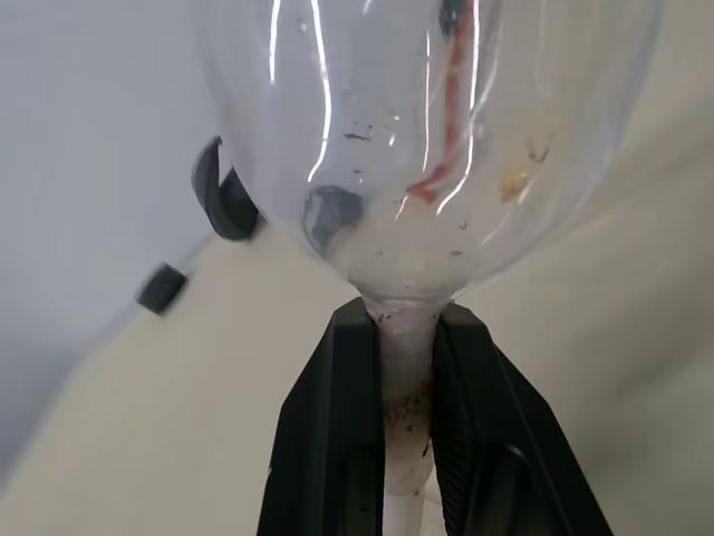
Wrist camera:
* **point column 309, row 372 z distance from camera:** 6.9 cm
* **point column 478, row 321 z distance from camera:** 7.8 cm
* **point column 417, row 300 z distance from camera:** 7.5 cm
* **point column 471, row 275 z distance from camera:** 7.6 cm
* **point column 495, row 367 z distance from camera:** 6.8 cm
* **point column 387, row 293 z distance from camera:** 7.5 cm
